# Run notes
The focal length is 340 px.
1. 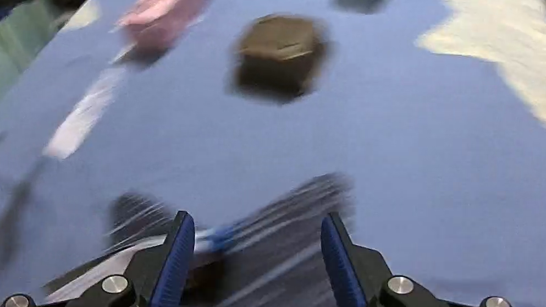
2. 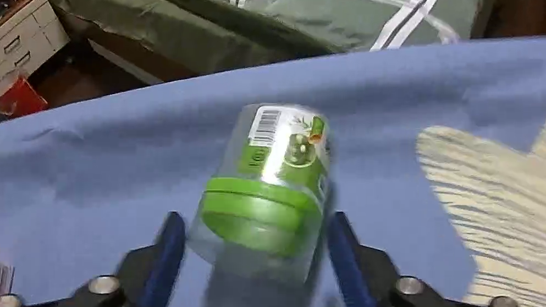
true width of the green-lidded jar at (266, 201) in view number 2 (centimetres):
4.3
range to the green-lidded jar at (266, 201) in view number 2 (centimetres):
11.5
